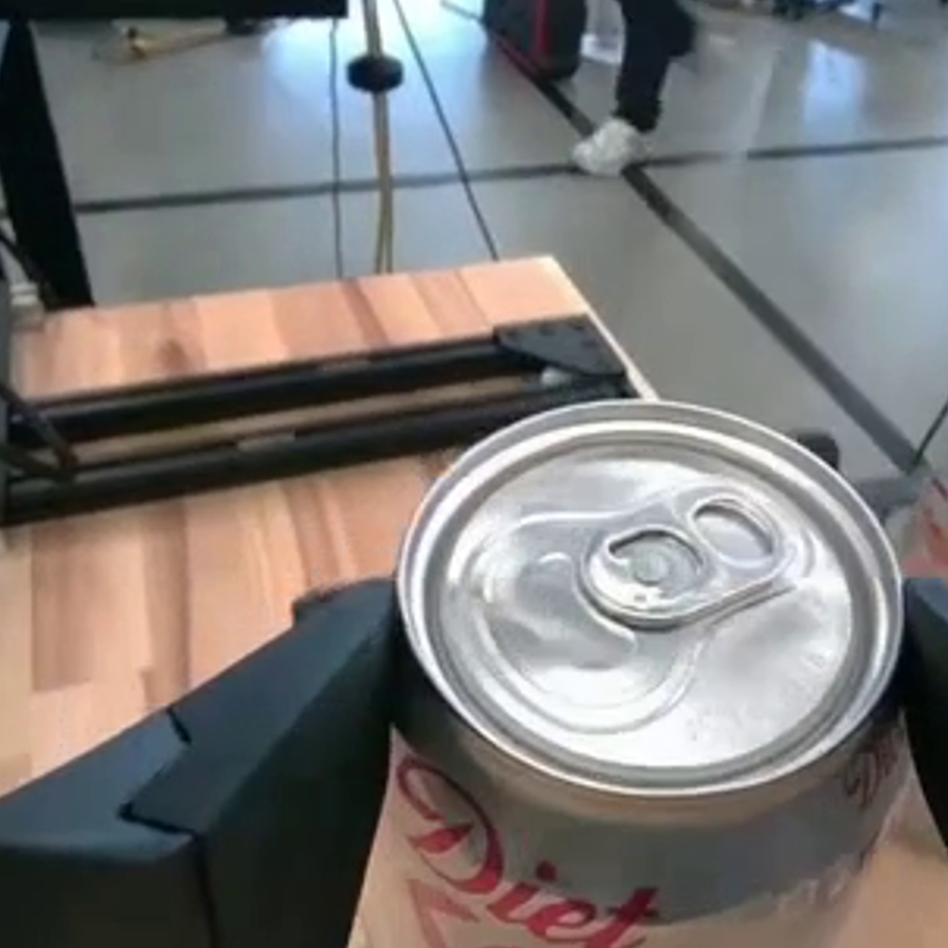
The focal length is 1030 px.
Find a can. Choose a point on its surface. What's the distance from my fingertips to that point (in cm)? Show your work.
Where the fingertips would meet: at (663, 620), depth ≈ 10.9 cm
Can: at (651, 773), depth ≈ 9.2 cm
Forward = object depth - fingertip depth = 9.2 - 10.9 = -1.7 cm
Right of the fingertips ≈ -0.3 cm
Down from the fingertips ≈ 1.1 cm
Straight-line distance = sqrt(forward^2 + right^2 + down^2) = sqrt((-1.7)^2 + (-0.3)^2 + 1.1^2) = 2.0 cm
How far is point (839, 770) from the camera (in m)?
0.099
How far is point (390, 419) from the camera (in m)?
0.542
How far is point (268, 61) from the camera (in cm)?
329.4
